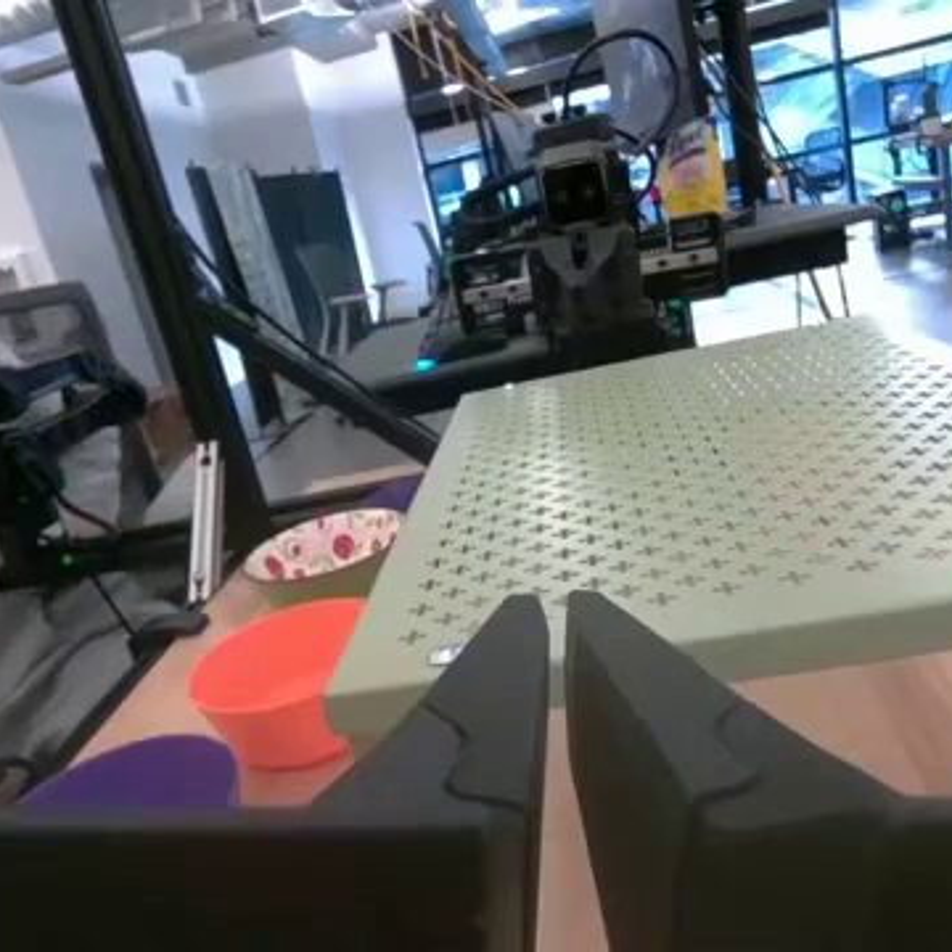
1. how much do i slide the jaws over and up or down so they're lined up on the orange mini bowl near (260, 675)
Left: 13.9 cm, down: 23.3 cm.
2. Looking down the gripper's axis, how far ahead of the tips is the orange mini bowl near (260, 675)?
~34.5 cm.
